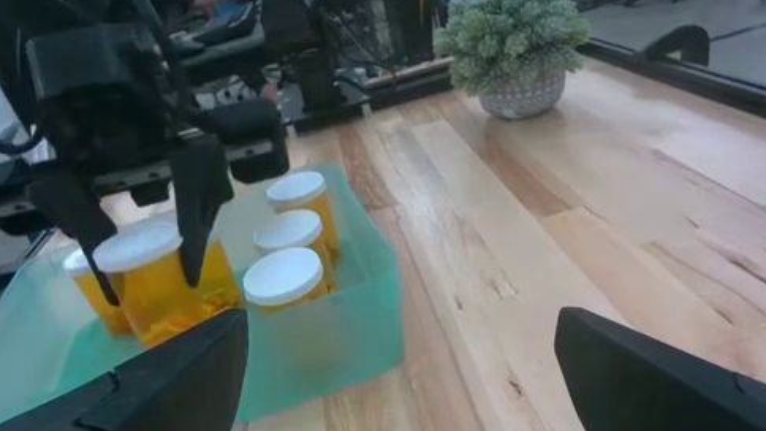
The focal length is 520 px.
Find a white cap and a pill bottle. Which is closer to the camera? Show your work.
White cap: at (284, 274), depth ≈ 27.5 cm
Pill bottle: at (298, 190), depth ≈ 36.7 cm
Compare the depths: 27.5 < 36.7
Closer: white cap
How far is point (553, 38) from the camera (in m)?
0.485
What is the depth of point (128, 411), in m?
0.063
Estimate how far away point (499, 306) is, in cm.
31.8
